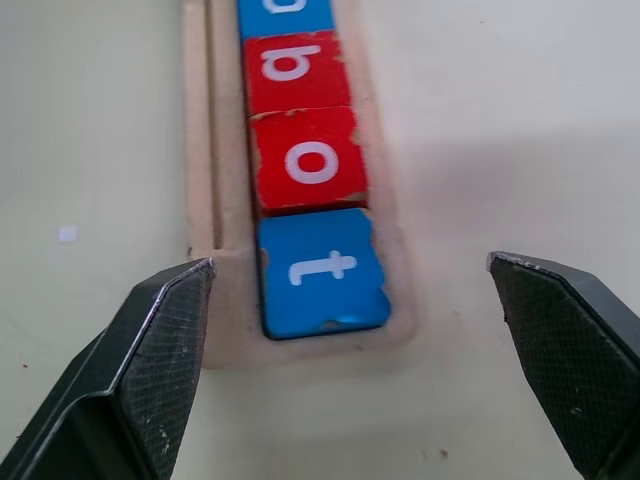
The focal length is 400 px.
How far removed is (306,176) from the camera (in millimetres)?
104

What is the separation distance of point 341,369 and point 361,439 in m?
0.02

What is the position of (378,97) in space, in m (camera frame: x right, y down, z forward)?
(0.021, -0.046, 0.127)

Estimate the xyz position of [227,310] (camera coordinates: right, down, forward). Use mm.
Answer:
(-22, 18, 100)

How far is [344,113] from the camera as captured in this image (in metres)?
0.11

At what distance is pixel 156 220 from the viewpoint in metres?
0.11

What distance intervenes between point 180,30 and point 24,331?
10.6 centimetres

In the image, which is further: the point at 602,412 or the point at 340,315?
the point at 340,315

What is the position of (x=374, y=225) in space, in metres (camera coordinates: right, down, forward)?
(0.017, -0.004, 0.111)

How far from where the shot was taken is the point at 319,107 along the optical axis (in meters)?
0.11

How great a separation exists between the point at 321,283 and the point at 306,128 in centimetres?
4.3

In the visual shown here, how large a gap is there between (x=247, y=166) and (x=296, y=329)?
49 millimetres

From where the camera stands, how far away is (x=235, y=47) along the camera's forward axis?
12.6 cm

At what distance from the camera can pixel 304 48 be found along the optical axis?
0.385 ft

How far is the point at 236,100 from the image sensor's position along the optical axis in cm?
11.9

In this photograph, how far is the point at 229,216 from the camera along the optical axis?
10.9 cm

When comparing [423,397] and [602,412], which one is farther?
[423,397]

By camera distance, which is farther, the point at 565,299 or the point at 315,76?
the point at 315,76

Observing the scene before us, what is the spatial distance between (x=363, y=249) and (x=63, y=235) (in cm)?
8.7

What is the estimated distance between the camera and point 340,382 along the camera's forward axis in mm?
98

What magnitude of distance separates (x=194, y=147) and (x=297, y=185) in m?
0.04
